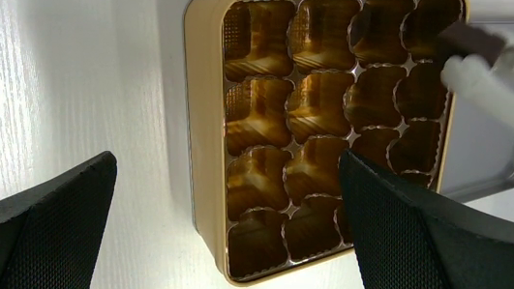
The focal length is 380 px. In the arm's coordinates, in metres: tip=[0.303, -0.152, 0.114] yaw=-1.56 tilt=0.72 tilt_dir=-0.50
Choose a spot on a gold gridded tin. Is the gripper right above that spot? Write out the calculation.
Gold gridded tin: pixel (303, 75)
Spot straight below the gripper: (160, 98)
Error right in the picture ≈ 0.069 m
Error up in the picture ≈ 0.018 m
Picture right, in the arm's axes = (cos(yaw), sin(yaw)) = (cos(-1.56), sin(-1.56)) = (0.011, -1.000)
Picture up, in the arm's axes = (-sin(yaw), cos(yaw)) = (1.000, 0.011)
Move = error right × picture right + error up × picture up = 0.069 × (0.011, -1.000) + 0.018 × (1.000, 0.011) = (0.019, -0.069) m
New position = tip + move = (0.303, -0.152) + (0.019, -0.069) = (0.322, -0.221) m
Length of the move = √(0.019² + (-0.069)²) = 0.072 m
Lined up (within 0.02 m)? 0.072 ≥ 0.02, so no
